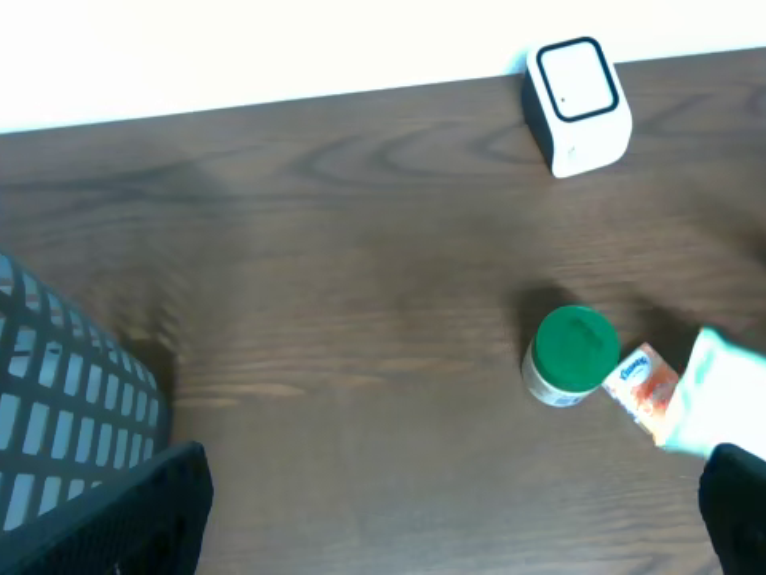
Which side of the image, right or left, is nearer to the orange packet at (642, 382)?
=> right
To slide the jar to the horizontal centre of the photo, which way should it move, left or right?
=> left
